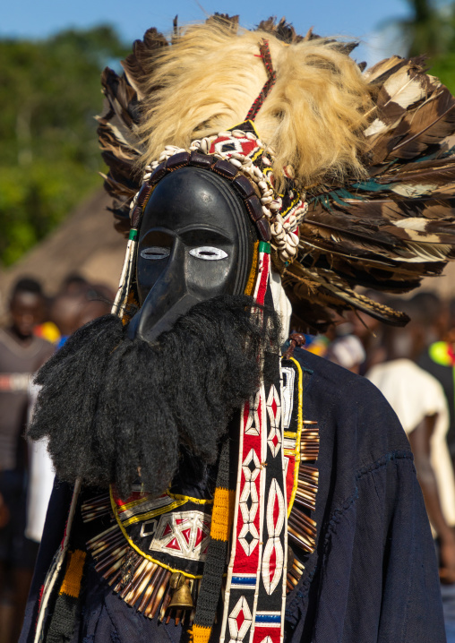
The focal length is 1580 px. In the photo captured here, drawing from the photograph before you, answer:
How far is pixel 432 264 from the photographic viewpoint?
16.0ft

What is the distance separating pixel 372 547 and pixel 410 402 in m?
7.09

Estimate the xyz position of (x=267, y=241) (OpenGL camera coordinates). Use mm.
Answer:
(102, 206, -4066)

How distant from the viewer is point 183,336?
3.62m

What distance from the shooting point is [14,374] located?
1048 cm

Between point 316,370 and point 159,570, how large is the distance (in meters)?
0.77

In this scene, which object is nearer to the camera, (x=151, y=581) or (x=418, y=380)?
(x=151, y=581)

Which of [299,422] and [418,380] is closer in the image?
[299,422]

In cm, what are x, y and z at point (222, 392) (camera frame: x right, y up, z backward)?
(-1, -16, -362)

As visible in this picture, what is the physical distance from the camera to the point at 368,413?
13.5 feet

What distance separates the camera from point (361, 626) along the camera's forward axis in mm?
3846

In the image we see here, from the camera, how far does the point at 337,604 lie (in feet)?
12.2

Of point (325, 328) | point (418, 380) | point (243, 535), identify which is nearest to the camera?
point (243, 535)

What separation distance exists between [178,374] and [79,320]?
6.24 metres

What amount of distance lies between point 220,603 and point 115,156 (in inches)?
69.2

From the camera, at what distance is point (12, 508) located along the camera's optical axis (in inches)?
384

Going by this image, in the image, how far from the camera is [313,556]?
3.90 m

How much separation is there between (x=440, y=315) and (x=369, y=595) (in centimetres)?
1103

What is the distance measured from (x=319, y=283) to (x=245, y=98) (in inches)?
28.0

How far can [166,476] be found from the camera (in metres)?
3.44

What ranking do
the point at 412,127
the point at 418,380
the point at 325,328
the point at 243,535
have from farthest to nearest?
the point at 418,380
the point at 325,328
the point at 412,127
the point at 243,535

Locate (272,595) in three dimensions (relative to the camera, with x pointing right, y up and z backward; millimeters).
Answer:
(105, -640, -3687)

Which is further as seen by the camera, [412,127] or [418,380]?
[418,380]
